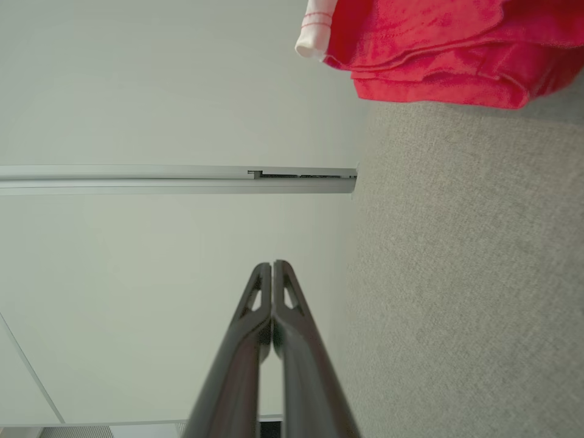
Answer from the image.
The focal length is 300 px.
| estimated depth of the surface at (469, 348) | 17 centimetres. |
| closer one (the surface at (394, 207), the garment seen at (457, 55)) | The garment seen at (457, 55). |
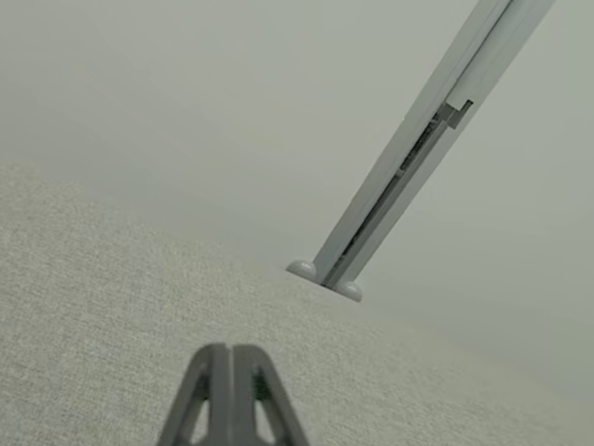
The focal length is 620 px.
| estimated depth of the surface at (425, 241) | 82 centimetres. |
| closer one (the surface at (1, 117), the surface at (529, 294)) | The surface at (1, 117). |
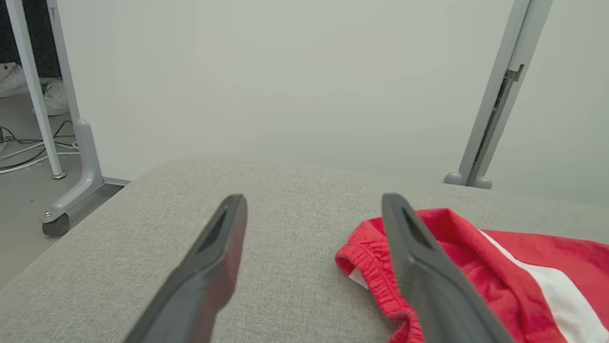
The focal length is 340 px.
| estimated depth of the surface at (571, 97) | 69 centimetres. |
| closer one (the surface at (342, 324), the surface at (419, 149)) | The surface at (342, 324). |
